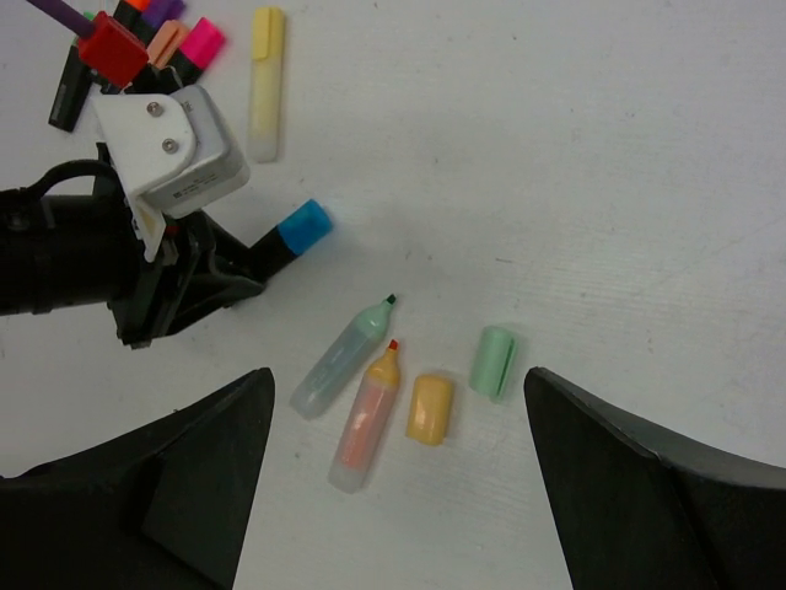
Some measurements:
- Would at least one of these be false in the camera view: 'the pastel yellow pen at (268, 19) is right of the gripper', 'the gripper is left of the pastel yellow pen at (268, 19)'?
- yes
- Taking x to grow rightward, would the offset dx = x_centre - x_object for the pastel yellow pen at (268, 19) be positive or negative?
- positive
